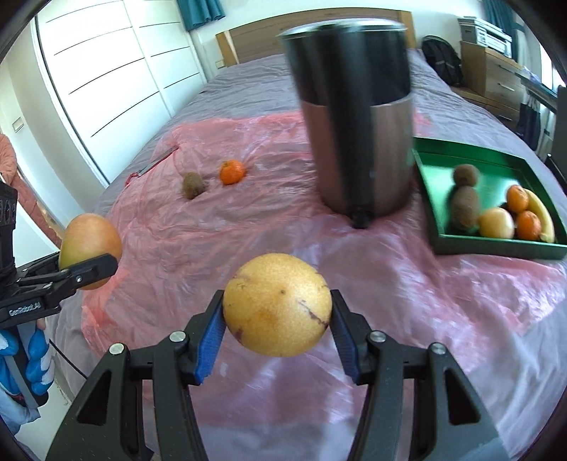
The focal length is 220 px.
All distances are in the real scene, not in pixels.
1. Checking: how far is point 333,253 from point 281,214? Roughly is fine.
Around 10 centimeters
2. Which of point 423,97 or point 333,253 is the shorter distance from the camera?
Point 333,253
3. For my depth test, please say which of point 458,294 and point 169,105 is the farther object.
Point 169,105
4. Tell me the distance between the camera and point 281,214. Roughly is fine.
Around 30 centimeters
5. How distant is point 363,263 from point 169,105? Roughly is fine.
Around 161 centimeters
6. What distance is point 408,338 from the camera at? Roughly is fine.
Around 14 centimeters
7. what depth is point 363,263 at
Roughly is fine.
Around 21 centimeters
